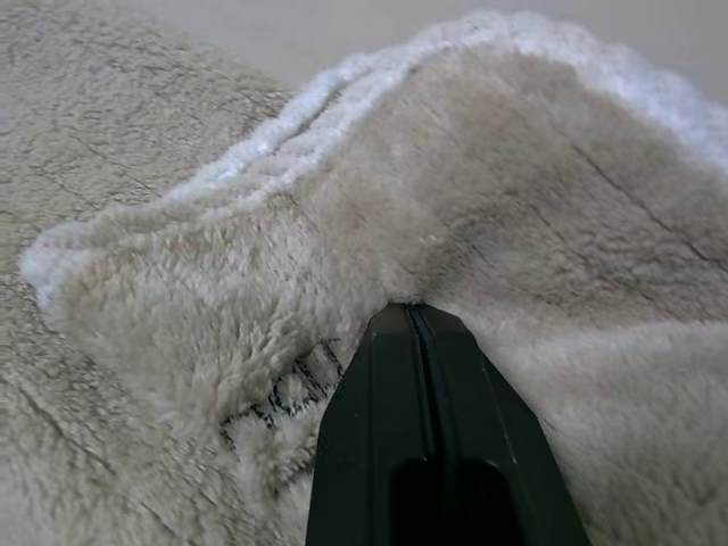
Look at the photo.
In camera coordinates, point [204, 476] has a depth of 8 cm.
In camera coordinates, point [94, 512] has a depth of 8 cm.
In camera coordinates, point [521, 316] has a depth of 9 cm.
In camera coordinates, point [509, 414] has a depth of 6 cm.
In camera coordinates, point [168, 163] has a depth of 11 cm.
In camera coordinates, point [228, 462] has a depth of 8 cm.
